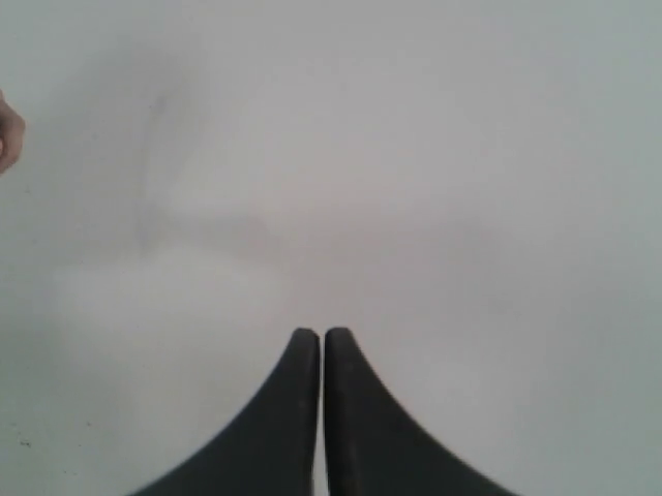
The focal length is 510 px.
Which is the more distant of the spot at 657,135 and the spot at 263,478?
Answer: spot at 657,135
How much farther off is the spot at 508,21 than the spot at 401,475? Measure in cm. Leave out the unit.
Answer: 47.4
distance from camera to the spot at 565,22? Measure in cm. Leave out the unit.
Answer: 53.5
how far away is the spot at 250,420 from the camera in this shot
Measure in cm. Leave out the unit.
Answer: 7.8
